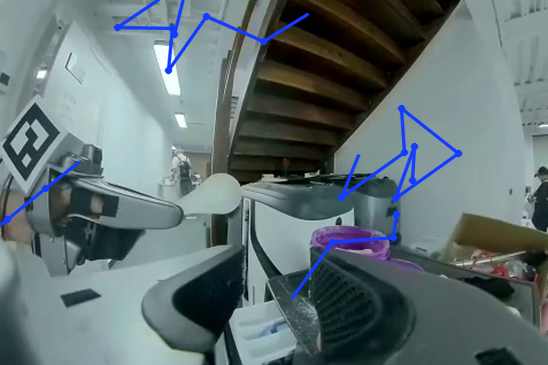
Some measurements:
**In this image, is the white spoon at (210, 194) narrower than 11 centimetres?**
Yes.

